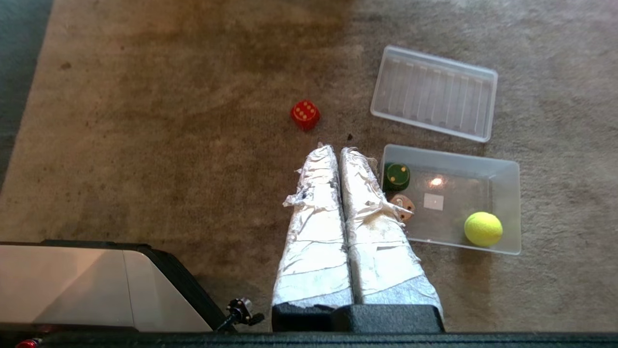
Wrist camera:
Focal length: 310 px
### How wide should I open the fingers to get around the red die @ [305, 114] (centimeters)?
6.3

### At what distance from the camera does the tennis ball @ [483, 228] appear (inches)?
23.3

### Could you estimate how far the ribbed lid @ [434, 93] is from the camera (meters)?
0.720

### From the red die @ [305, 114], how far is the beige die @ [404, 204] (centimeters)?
27.5

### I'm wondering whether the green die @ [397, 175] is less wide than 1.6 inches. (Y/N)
N

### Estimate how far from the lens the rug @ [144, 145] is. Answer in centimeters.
69.5

